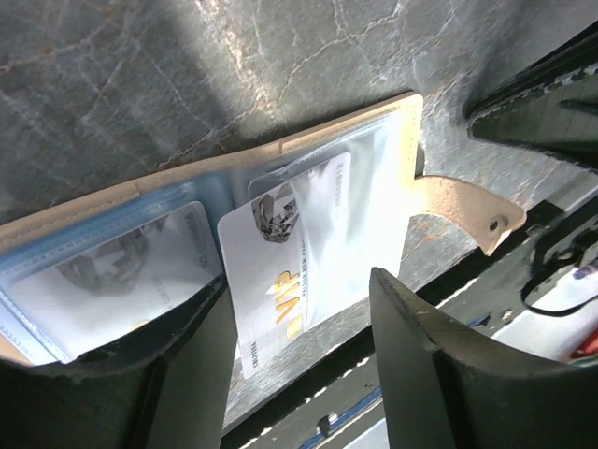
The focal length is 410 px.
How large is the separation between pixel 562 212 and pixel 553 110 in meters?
0.165

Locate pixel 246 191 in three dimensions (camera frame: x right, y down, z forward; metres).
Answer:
(-0.017, -0.010, 0.128)

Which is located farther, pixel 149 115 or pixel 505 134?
pixel 505 134

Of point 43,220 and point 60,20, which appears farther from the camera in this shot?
point 43,220

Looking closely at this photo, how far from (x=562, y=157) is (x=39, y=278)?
175 mm

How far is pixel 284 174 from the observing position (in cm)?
13.1

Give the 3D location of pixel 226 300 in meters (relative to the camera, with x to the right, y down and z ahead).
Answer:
(-0.022, 0.023, 0.121)

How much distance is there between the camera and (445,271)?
0.254 meters

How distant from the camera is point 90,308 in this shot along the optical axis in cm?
12.4

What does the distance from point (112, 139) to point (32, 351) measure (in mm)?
70

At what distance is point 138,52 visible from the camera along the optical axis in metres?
0.096

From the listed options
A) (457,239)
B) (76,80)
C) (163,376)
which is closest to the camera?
(163,376)

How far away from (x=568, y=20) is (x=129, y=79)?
0.550ft

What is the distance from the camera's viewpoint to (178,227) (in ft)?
0.410

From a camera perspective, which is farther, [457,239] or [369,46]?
[457,239]

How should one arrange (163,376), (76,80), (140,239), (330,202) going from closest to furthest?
(163,376), (76,80), (140,239), (330,202)

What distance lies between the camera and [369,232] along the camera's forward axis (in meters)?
0.169

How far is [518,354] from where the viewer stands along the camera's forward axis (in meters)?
0.073

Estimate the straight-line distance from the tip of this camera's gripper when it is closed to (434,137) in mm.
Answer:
77

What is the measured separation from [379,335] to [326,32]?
3.65 inches

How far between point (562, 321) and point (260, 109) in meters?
0.465

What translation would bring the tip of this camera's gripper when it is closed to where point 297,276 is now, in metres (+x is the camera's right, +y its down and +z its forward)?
(-0.003, 0.001, 0.007)

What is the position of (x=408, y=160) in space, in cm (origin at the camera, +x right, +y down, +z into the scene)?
(4.3, -2.5, 15.8)

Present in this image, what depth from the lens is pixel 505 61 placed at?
0.512ft

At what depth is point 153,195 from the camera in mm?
118

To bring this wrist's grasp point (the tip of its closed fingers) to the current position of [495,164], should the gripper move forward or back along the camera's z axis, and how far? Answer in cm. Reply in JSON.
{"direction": "forward", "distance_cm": 4.6}

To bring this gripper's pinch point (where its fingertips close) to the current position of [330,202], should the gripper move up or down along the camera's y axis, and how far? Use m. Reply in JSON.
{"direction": "up", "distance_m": 0.027}
